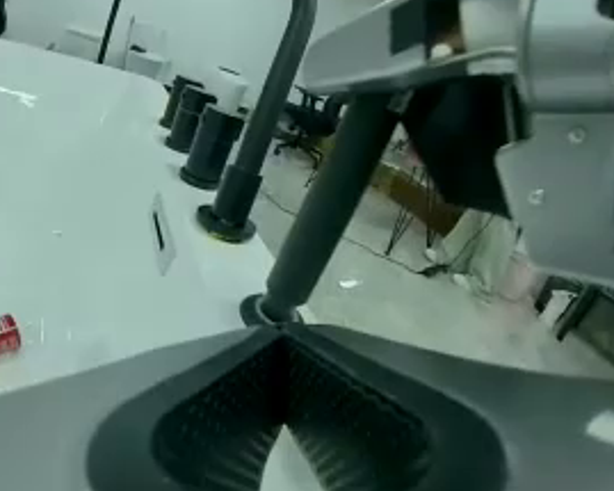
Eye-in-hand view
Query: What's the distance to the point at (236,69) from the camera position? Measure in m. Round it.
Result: I'd say 3.9 metres.
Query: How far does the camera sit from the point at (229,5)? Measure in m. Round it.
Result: It's roughly 3.4 metres from the lens.
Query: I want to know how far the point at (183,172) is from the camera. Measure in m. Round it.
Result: The point at (183,172) sits about 0.3 metres away.
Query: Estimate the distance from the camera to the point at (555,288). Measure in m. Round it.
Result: Depth: 2.1 metres.
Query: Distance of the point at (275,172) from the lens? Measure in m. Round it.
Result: Maybe 2.6 metres.
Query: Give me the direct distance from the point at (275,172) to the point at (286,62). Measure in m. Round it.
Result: I get 2.3 metres.
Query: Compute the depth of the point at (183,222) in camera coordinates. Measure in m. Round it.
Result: Somewhere near 0.3 metres.
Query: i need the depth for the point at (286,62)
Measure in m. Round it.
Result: It's 0.3 metres away.
